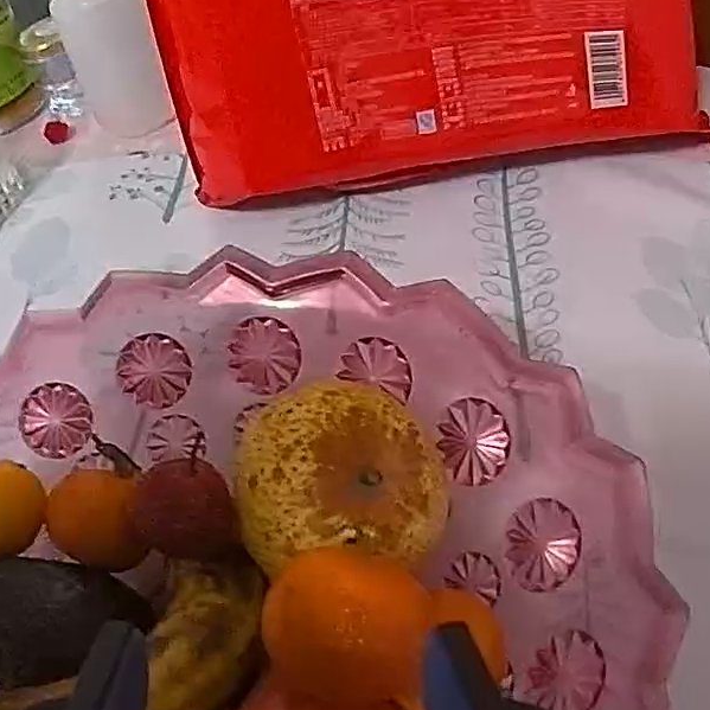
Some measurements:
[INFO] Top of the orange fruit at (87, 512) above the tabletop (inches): 2.2
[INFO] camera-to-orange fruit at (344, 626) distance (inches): 6.7
